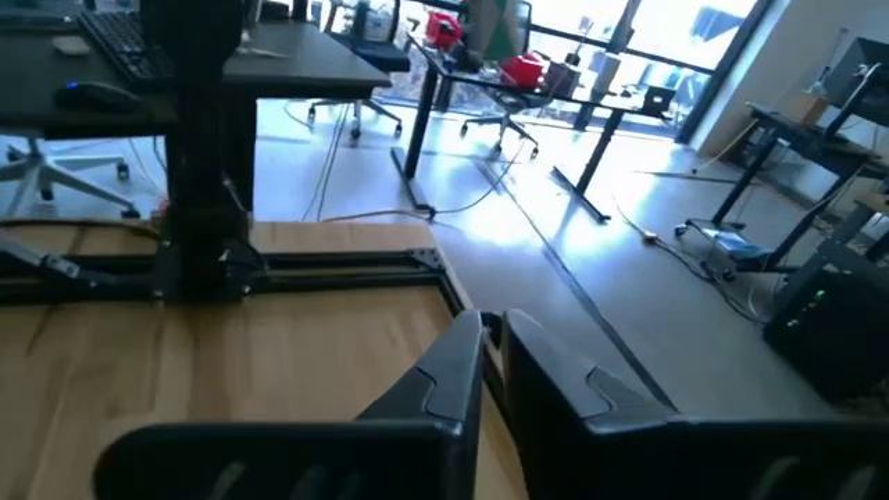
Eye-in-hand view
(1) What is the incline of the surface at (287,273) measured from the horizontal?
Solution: 2 degrees.
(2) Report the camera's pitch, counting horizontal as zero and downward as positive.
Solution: 37 degrees.
